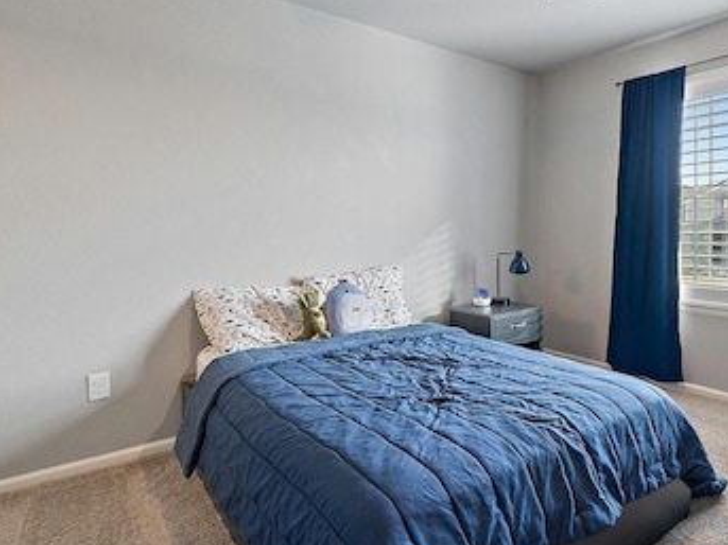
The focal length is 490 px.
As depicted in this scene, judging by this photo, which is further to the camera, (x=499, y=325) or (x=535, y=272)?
(x=535, y=272)

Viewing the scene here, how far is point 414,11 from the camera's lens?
296 cm

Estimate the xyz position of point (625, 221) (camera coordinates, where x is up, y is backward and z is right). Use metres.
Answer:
(0.38, -3.30, 1.96)

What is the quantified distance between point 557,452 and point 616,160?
2.81 meters

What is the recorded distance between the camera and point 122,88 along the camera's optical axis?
2.72 meters

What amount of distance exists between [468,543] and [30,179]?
2.45 metres

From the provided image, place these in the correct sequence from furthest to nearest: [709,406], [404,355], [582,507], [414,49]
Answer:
[414,49] → [709,406] → [404,355] → [582,507]

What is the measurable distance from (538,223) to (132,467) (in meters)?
3.26

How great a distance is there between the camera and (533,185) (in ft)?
13.5

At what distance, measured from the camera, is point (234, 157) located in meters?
2.98

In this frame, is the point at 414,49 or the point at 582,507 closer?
the point at 582,507

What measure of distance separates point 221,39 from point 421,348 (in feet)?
6.63

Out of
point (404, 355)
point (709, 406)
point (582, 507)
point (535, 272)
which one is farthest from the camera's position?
point (535, 272)

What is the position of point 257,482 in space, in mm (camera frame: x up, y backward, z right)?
(-615, -1612, -277)

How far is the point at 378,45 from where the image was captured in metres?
3.31

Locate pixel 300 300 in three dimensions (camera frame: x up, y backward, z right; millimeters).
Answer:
(-140, -2901, -296)

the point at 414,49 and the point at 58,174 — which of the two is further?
the point at 414,49

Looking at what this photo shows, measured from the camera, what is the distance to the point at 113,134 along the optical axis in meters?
2.72

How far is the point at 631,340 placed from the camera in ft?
10.8

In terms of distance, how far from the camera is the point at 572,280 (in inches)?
151

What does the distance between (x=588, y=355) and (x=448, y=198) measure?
1.70m

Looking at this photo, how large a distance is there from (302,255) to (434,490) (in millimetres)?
2131

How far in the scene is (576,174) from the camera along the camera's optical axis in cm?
374
